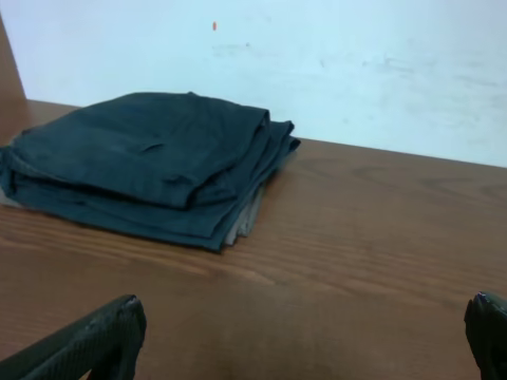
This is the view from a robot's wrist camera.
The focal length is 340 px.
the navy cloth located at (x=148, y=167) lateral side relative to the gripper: left
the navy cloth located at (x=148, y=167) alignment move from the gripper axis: left: 0.16 m; down: 0.06 m
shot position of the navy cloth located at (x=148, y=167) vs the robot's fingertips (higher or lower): higher
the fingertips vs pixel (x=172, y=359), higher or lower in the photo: higher
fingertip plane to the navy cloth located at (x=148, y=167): 0.26 m
